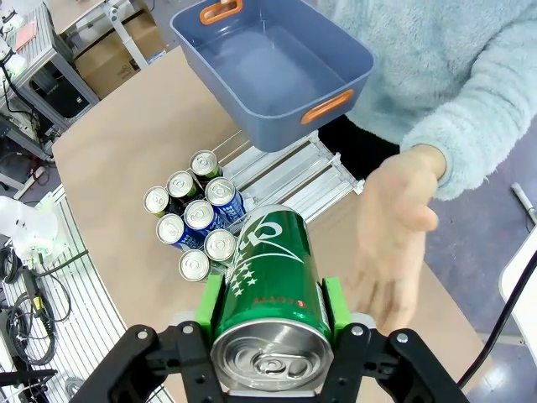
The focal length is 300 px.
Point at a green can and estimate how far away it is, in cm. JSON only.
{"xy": [273, 290], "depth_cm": 11.2}
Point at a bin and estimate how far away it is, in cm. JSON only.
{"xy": [273, 63], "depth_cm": 45.3}
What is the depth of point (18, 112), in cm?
154.2
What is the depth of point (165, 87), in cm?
76.6
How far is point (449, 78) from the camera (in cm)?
39.3
